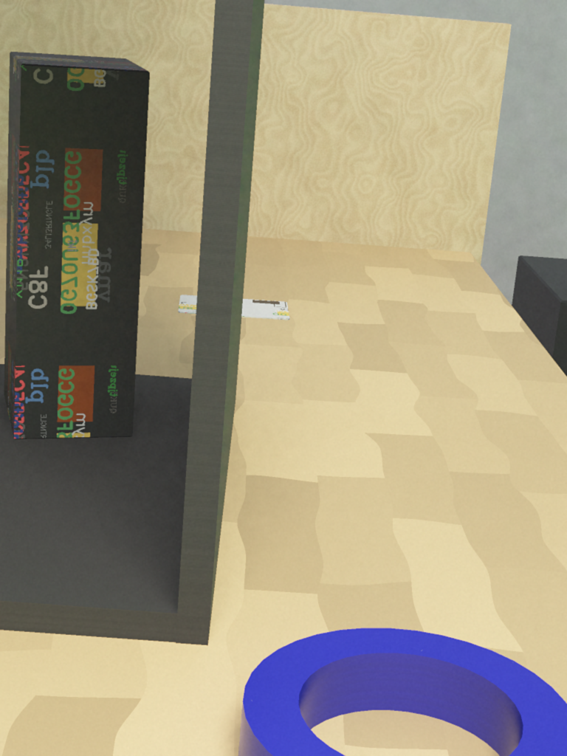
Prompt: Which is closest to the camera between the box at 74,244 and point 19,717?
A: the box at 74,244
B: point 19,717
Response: B

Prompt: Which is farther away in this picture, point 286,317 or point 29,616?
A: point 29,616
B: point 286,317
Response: B

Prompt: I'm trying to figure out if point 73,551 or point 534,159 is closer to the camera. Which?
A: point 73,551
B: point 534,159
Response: A

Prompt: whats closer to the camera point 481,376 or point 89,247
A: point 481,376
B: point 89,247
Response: B

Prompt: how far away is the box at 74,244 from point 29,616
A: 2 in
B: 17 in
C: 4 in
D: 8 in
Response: D

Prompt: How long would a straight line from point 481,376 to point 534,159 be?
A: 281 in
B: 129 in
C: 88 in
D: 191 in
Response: B

